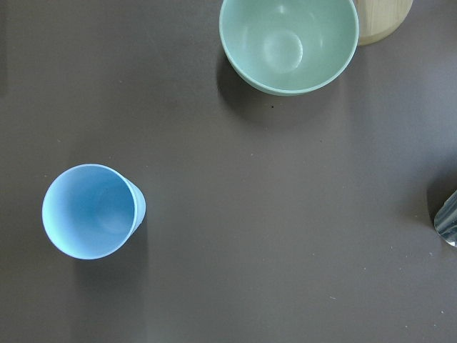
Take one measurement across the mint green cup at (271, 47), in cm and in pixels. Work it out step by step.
True size: about 12.7 cm
Edges: (223, 47), (355, 47)
Apparent size = 355 - 223 = 132 px
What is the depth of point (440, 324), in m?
0.353
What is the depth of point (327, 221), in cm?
35.8
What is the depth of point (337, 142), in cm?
36.5
